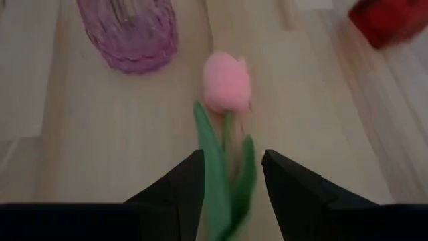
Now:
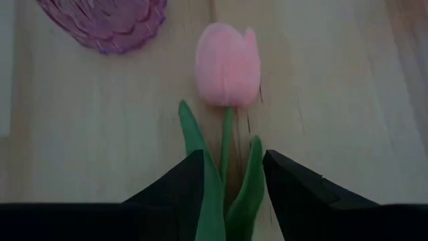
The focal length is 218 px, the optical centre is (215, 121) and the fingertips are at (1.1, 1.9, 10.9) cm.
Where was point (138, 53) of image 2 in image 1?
[154, 74]
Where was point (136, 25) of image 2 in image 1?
[158, 52]
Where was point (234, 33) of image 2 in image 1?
[231, 58]
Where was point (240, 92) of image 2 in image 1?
[238, 99]
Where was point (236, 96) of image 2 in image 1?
[235, 102]
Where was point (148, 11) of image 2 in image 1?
[167, 43]
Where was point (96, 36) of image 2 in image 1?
[127, 58]
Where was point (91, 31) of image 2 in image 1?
[124, 53]
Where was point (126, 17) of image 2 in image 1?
[154, 45]
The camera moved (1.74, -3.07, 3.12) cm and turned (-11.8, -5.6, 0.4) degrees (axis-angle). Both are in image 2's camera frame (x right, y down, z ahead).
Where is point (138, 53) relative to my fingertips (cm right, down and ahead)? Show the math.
In image 1: (154, 74)
Lens distortion: small
With the camera's turn undone = (154, 74) rotated by (11.8, 5.6, -0.4) degrees = (173, 26)
Disparity in x = 173 - 138 = 35 px
Pixels from centre = 173 - 215 = -42 px
Depth = (focal length * move right - pixels from centre * move ahead) / disparity = (218 * 1.74 - (-42) * 3.12) / 35 = (379.32 - (-131.04)) / 35 = 510.36 / 35 = 14.6 cm
Right of the camera ≈ -5.3 cm
Down from the camera ≈ -4.6 cm
Offset = (right, down, depth) - fingertips = (-5.3, -4.6, 14.6) - (1.1, 1.9, 10.9) = (-6.4, -6.5, 3.7) cm
Between the fingers? no
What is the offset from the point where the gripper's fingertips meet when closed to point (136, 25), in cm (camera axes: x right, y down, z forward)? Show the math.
In image 1: (158, 52)
Lens distortion: small
With the camera's turn undone = (158, 52) rotated by (11.8, 5.6, -0.4) degrees = (176, 1)
Disparity in x = 176 - 136 = 40 px
Pixels from centre = 176 - 215 = -39 px
Depth = (focal length * move right - pixels from centre * move ahead) / disparity = (218 * 1.74 - (-39) * 3.12) / 40 = (379.32 - (-121.68)) / 40 = 501 / 40 = 12.5 cm
Right of the camera = (x - centre x) * depth / focal length = (136 - 215) * 12.5 / 218 = -4.5 cm
Down from the camera = (y - centre y) * depth / focal length = (25 - 121) * 12.5 / 218 = -5.5 cm
Offset = (right, down, depth) - fingertips = (-4.5, -5.5, 12.5) - (1.1, 1.9, 10.9) = (-5.6, -7.4, 1.6) cm
Between the fingers? no
